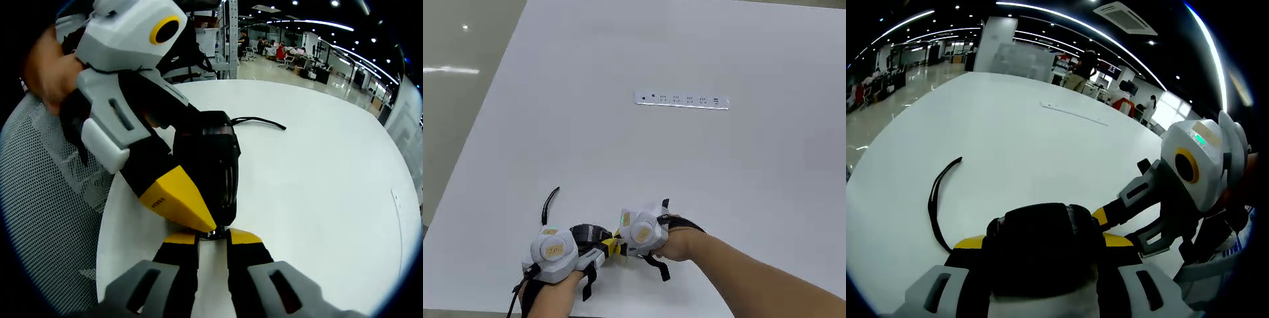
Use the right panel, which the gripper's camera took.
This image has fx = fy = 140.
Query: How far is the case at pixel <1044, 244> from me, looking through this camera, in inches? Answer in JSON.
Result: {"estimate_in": 2.6}
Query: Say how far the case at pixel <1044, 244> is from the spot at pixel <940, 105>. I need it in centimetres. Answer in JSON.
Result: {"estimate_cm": 42.4}
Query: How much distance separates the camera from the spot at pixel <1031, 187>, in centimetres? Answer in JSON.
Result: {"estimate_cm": 18.7}
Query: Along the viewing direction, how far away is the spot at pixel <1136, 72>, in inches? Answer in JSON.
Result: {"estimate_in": 167.8}
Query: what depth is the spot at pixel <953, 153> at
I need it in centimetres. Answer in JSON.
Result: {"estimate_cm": 18.4}
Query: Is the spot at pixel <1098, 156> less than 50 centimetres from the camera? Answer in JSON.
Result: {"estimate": true}
